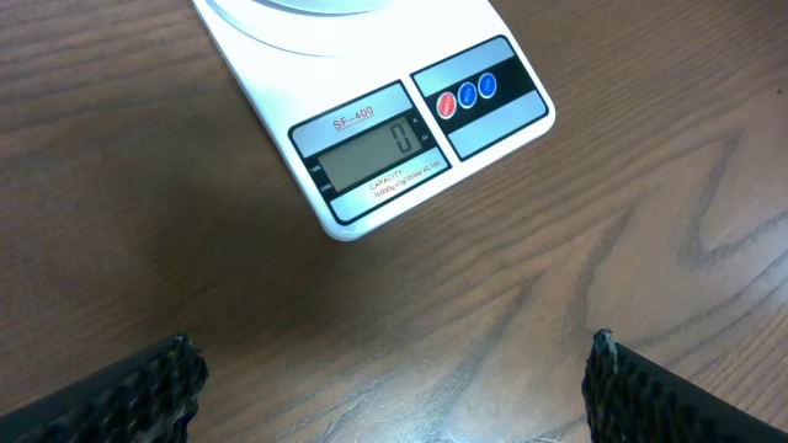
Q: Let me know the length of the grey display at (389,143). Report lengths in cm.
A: 5.0 centimetres
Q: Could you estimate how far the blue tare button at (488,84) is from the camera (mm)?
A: 225 millimetres
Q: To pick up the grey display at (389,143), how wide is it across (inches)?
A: 0.8 inches
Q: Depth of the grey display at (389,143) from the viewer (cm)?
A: 20.5 centimetres
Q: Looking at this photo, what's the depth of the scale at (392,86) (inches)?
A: 8.3 inches
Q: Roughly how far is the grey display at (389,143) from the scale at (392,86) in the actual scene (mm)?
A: 32 millimetres
